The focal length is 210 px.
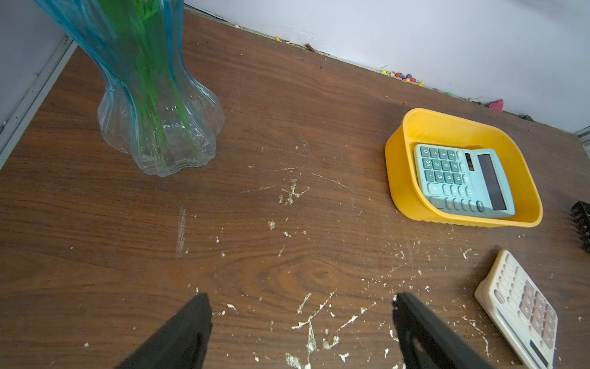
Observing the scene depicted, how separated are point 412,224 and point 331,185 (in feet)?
0.47

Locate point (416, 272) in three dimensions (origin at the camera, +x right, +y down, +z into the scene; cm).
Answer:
(17.8, 12.0, 31.0)

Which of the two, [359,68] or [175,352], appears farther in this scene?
[359,68]

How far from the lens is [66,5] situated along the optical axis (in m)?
0.10

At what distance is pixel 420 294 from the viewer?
300 mm

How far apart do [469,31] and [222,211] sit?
1.731 feet

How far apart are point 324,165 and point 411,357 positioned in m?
0.26

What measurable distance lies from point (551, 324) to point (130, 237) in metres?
0.59

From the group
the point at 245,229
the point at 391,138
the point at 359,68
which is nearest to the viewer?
the point at 245,229

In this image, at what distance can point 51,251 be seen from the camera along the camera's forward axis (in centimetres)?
21.7

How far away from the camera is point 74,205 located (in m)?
0.23

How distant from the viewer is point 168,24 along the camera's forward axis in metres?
0.14

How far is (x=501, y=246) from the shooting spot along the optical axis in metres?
0.37

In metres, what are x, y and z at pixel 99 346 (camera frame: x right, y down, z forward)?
(-0.182, 0.141, 0.206)

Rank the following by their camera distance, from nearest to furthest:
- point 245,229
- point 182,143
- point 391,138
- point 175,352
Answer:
point 175,352 < point 182,143 < point 245,229 < point 391,138

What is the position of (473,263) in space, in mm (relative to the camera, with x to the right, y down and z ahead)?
(287, 119, 340)

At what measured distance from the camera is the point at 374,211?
324 mm

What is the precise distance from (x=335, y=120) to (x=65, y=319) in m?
0.39

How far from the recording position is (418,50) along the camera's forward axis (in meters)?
0.43

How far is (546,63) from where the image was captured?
0.43 meters

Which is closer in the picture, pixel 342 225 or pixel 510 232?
pixel 342 225

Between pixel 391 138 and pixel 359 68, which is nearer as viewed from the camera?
pixel 391 138

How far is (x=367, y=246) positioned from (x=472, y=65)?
44.8 centimetres
